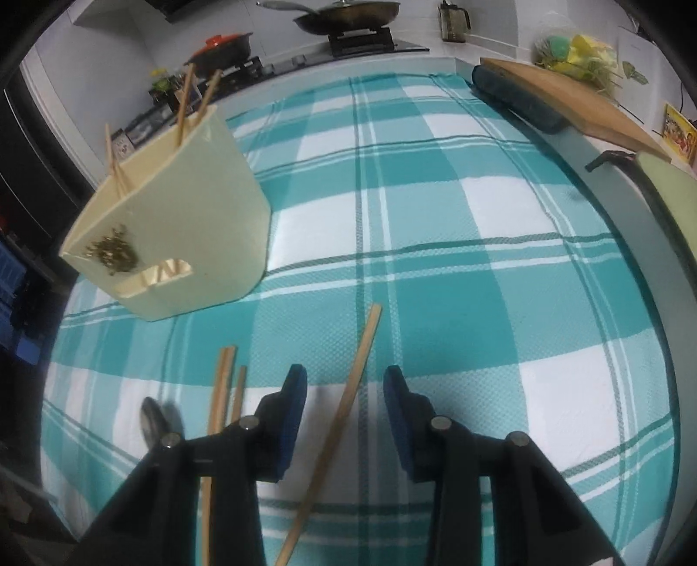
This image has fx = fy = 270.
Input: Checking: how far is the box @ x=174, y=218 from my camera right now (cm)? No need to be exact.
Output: I'd say 13 cm.
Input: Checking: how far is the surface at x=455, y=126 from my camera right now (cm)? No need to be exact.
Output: I'd say 28 cm.
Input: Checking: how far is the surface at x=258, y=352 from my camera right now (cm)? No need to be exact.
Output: I'd say 18 cm.
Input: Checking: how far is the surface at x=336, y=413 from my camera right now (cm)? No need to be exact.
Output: I'd say 15 cm.
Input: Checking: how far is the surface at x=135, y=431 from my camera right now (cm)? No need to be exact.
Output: I'd say 17 cm.
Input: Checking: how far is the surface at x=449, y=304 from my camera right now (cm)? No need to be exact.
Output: I'd say 17 cm.
